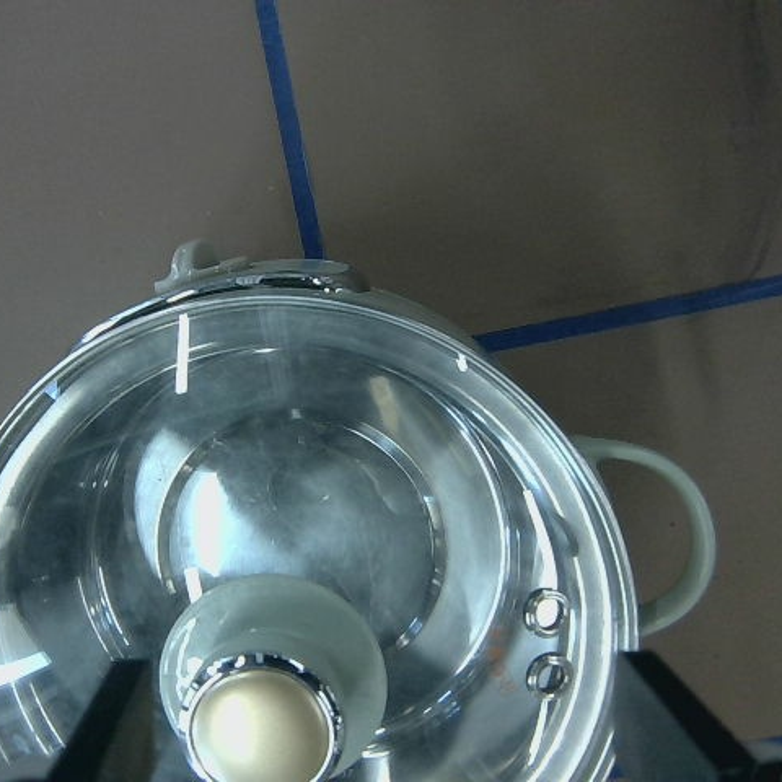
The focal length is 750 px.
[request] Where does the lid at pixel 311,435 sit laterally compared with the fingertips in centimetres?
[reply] left: 1.6 cm
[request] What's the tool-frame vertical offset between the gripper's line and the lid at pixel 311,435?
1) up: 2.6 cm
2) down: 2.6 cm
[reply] 1
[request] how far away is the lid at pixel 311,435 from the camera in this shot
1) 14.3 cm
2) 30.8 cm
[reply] 2
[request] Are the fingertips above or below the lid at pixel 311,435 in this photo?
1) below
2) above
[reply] 1
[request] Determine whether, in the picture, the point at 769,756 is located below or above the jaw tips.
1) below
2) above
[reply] 1
